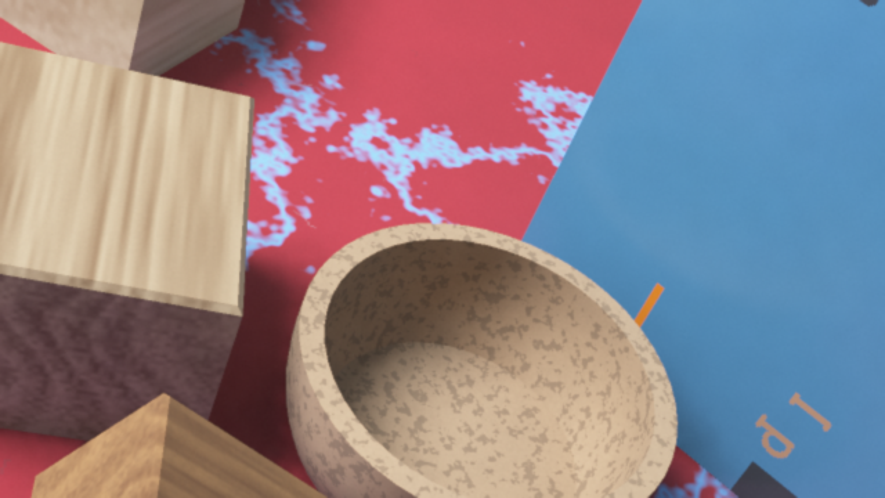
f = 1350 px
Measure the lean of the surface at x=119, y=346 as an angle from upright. 0°.
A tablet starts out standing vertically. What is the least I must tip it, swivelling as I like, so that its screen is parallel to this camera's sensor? 40°.
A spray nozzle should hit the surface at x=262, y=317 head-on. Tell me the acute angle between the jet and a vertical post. 0°.
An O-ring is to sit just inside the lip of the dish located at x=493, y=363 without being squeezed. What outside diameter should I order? 6.3 centimetres.
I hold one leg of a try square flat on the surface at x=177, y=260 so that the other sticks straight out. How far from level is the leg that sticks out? 90°.
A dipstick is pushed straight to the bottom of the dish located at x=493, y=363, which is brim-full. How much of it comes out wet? 2.4 centimetres.
